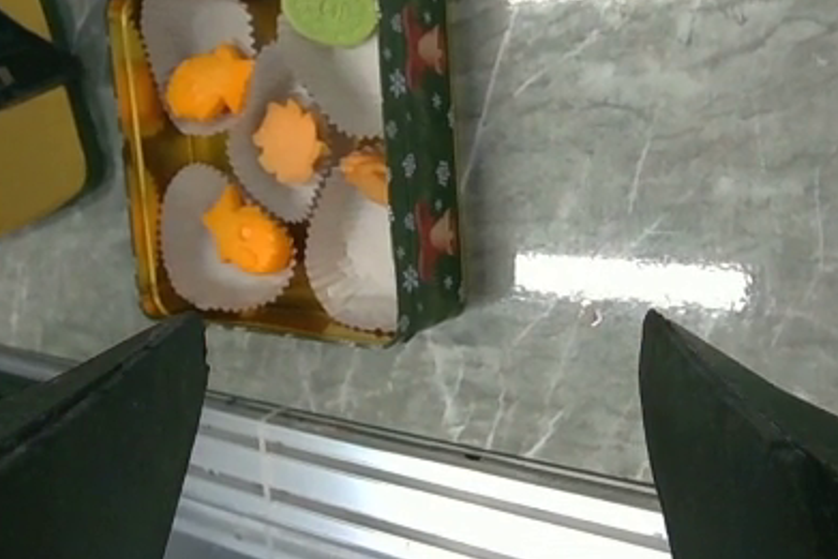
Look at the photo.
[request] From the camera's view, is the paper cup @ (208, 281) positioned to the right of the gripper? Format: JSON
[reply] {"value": false}
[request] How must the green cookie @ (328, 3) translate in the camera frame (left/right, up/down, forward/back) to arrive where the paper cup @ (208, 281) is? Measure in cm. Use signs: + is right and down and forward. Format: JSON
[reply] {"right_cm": -7.4, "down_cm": 12.9, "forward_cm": 7.3}
